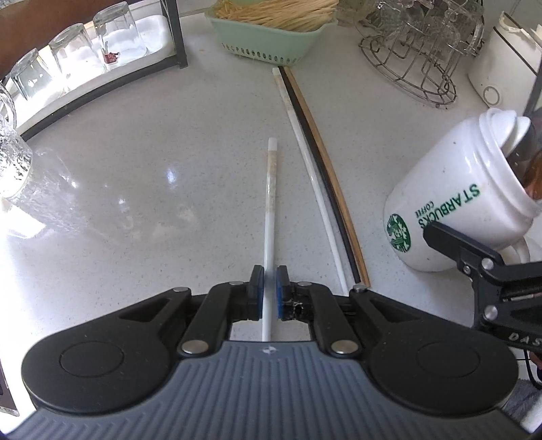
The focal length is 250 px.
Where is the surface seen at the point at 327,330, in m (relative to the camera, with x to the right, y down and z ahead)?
(0.016, 0.034, 0.066)

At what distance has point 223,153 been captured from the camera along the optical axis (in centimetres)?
21.6

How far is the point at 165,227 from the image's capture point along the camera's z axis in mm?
187

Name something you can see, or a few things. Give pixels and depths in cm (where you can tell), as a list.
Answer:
- textured glass mug (10, 159)
- wooden chopstick (331, 170): 21.7 cm
- white chopstick (271, 190): 20.6 cm
- white appliance (501, 68)

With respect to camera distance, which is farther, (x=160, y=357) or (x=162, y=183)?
(x=162, y=183)

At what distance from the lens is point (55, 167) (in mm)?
199

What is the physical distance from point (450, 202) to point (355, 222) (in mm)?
87

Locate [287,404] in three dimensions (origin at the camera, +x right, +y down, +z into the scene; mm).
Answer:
(3, 39, 41)

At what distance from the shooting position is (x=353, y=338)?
62mm

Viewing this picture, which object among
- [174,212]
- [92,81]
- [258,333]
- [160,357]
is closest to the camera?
[160,357]

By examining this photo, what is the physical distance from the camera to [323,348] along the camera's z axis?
60 millimetres

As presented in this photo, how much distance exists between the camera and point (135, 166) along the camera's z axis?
205 mm

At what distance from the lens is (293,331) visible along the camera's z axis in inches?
6.44

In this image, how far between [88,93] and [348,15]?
41.4 cm

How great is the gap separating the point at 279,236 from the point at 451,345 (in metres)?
0.149

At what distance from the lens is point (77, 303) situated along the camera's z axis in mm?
155

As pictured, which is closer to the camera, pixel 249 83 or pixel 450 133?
pixel 450 133

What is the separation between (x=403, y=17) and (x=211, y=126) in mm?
293
